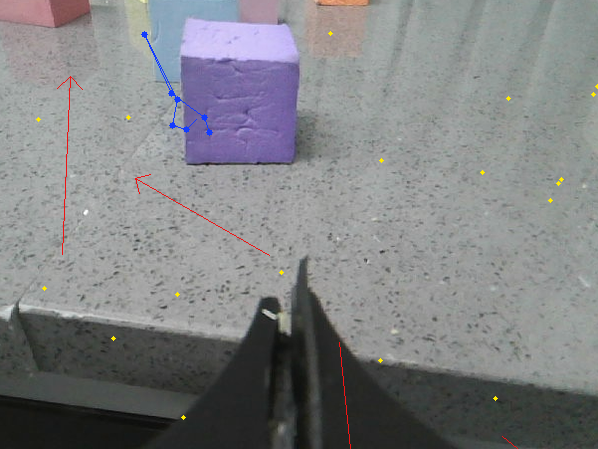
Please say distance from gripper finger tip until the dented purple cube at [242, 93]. 15.5 cm
